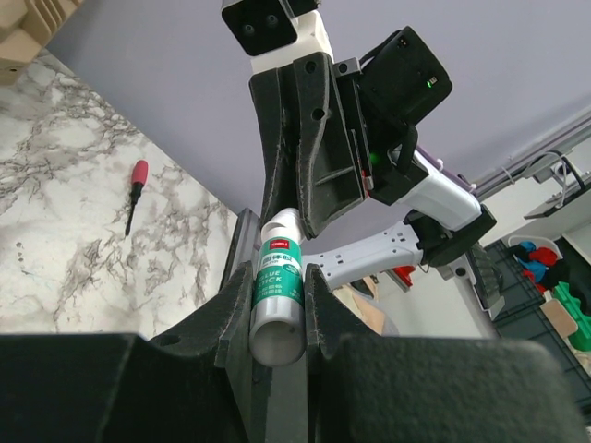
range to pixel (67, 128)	57cm
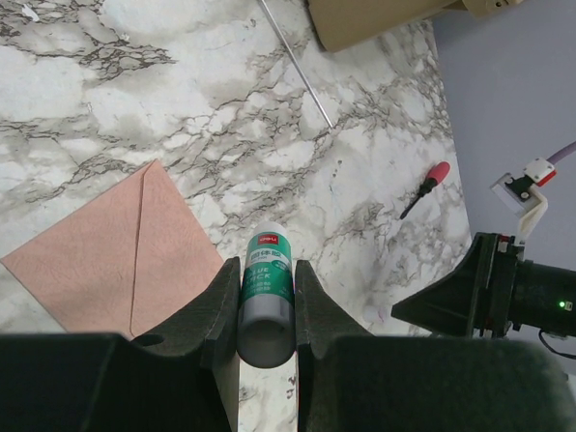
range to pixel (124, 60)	26cm
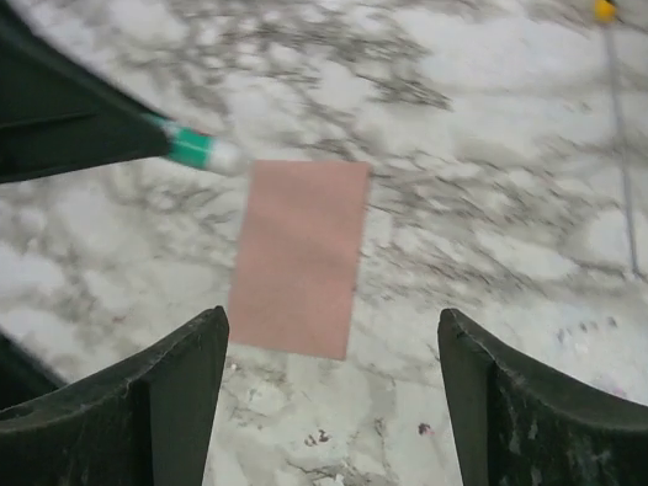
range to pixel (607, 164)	35cm
